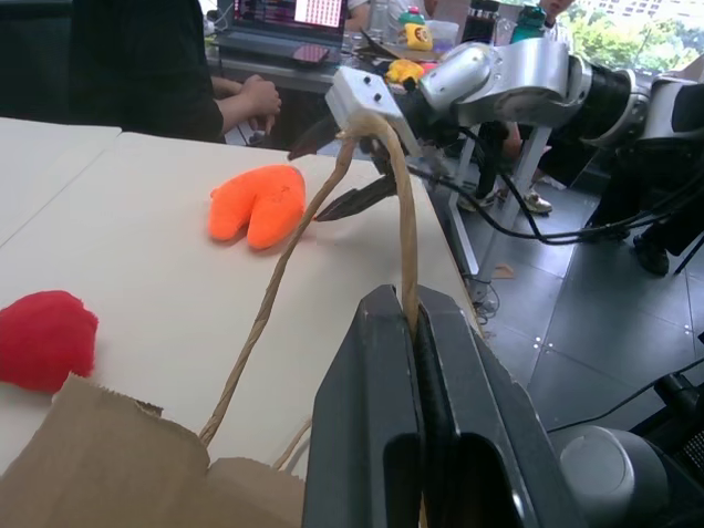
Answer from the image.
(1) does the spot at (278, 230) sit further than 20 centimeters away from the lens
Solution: yes
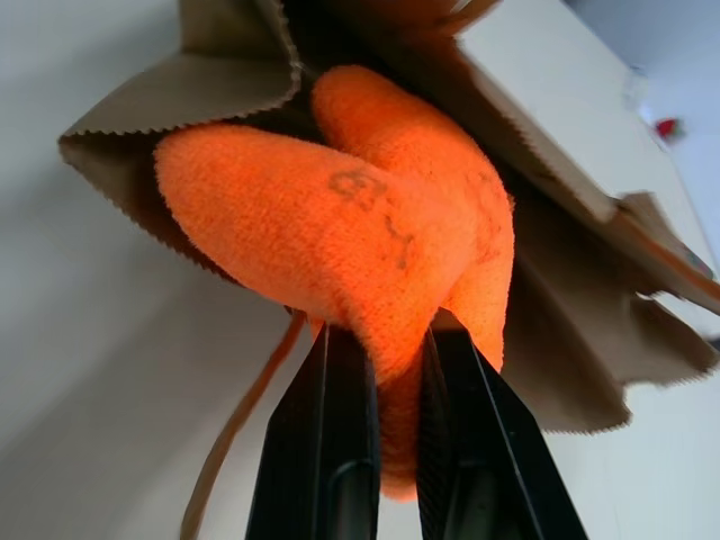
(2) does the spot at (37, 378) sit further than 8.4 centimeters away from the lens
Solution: yes
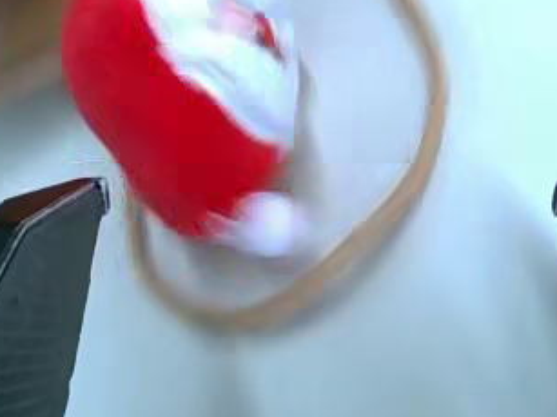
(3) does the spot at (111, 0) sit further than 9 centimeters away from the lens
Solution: yes
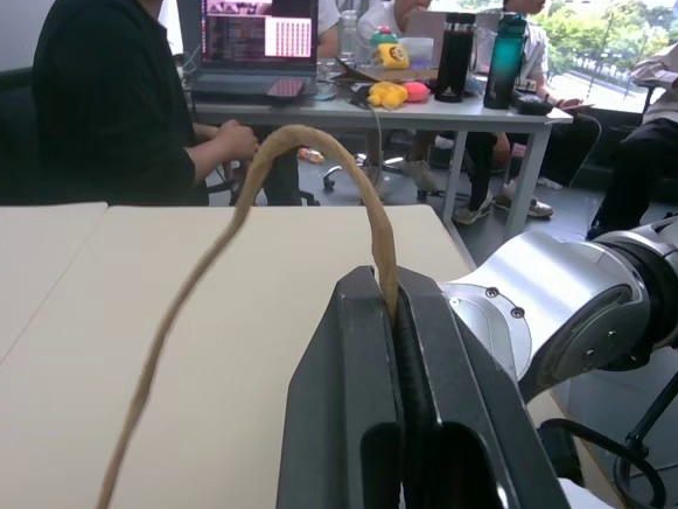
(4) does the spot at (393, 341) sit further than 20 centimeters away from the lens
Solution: no
